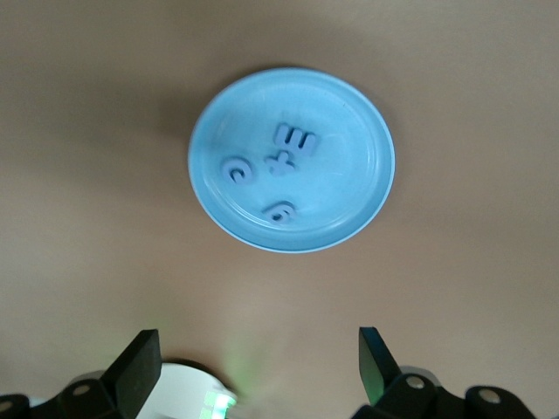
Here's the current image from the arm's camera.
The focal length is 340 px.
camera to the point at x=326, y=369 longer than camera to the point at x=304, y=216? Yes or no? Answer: yes
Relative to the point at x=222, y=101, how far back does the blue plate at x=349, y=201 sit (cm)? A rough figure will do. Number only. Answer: 6
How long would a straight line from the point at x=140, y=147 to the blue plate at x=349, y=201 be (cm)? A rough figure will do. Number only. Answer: 22
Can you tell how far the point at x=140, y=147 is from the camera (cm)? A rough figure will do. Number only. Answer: 34
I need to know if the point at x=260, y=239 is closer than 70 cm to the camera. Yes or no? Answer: yes
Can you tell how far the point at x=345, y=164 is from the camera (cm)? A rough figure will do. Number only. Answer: 34
